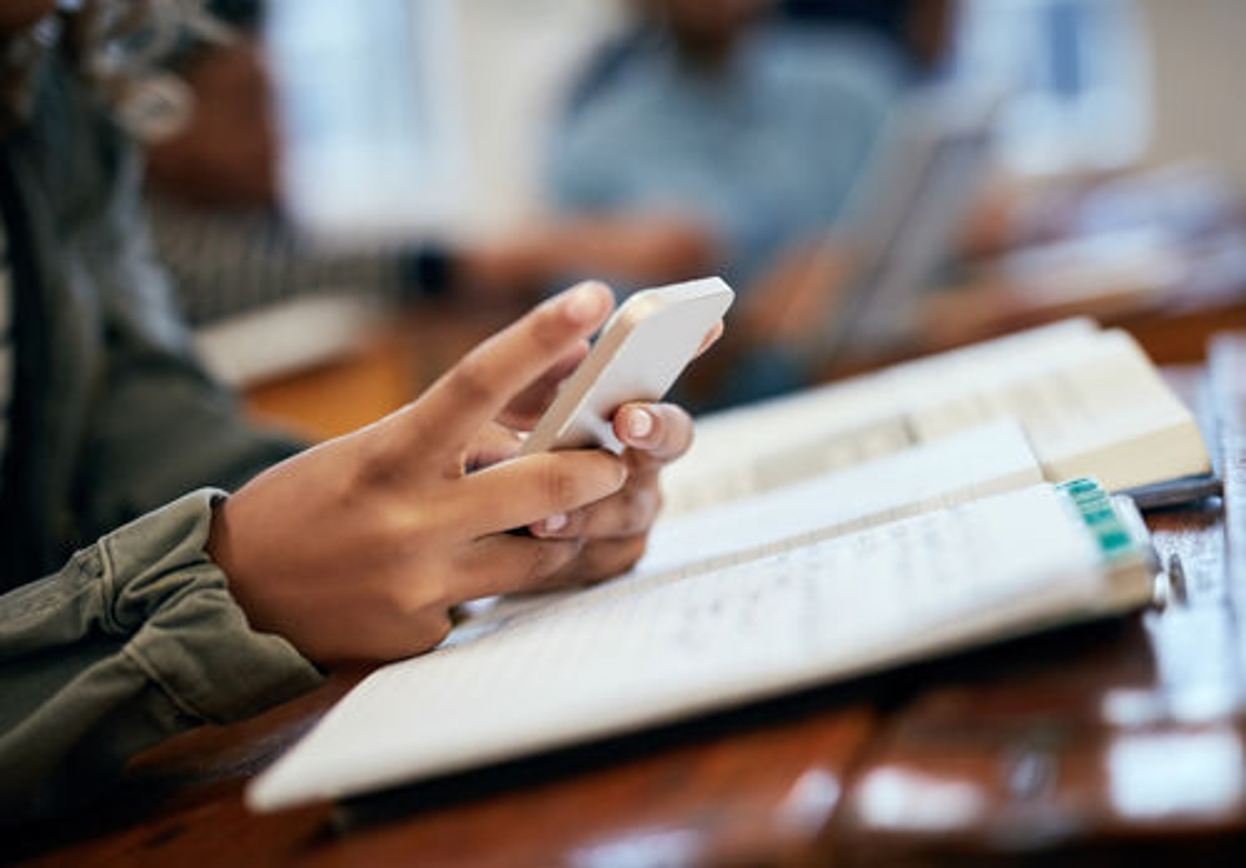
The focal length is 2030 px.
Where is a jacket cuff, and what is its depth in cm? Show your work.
Location: (193, 617)
Opposite edges: (125, 527), (260, 709)
Apparent size = sqrt((260 - 125)**2 + (709 - 527)**2) = 227 px
True size ~ 7.5 cm
Distance from the camera = focal length * true size / apparent size = 2030 * 7.5 / 227 = 67.1 cm
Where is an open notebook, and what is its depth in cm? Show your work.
Location: (748, 614)
Opposite edges: (247, 794), (1130, 502)
Apparent size = sqrt((1130 - 247)**2 + (794 - 502)**2) = 930 px
True size ~ 28.1 cm
Distance from the camera = focal length * true size / apparent size = 2030 * 28.1 / 930 = 61.3 cm
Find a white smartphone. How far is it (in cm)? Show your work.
Location: (631, 362)
Opposite edges: (519, 452), (718, 278)
Apparent size = sqrt((718 - 519)**2 + (452 - 278)**2) = 264 px
True size ~ 8.6 cm
Distance from the camera = focal length * true size / apparent size = 2030 * 8.6 / 264 = 66.1 cm
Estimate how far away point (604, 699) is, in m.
0.578
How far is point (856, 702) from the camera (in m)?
0.590
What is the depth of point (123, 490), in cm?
91.4
